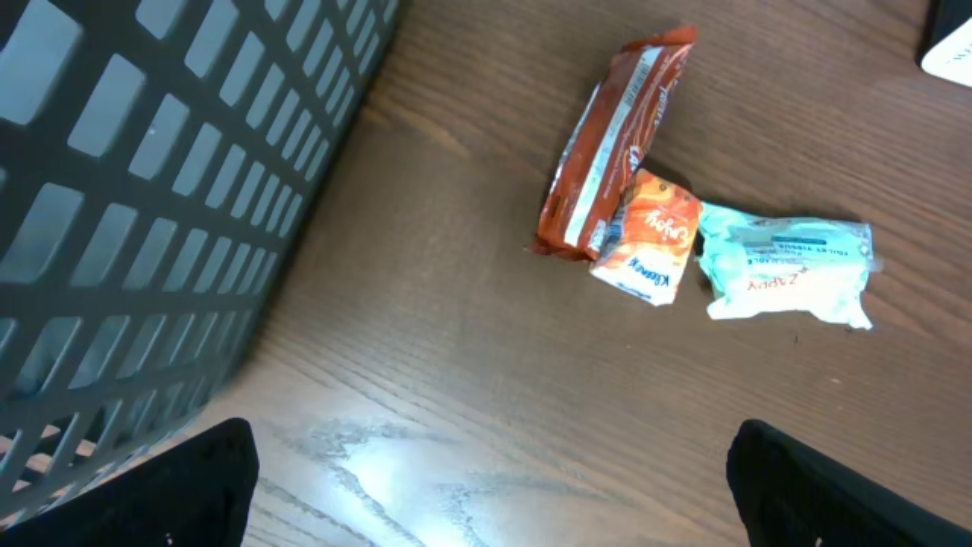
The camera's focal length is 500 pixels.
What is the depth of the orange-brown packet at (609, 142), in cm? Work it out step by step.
True size: about 15.8 cm
Endpoints: (557, 255), (660, 35)
Apparent size = sqrt((660 - 557)^2 + (255 - 35)^2) = 243 px
Depth = focal length * true size / apparent size = 500 * 15.8 / 243 = 32.5 cm
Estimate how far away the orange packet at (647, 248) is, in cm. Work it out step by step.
True size: about 7.4 cm
Endpoints: (628, 293), (675, 186)
Apparent size = sqrt((675 - 628)^2 + (293 - 186)^2) = 117 px
Depth = focal length * true size / apparent size = 500 * 7.4 / 117 = 31.6 cm
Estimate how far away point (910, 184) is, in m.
0.349
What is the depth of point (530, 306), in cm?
33.5
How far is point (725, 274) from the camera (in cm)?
30.7
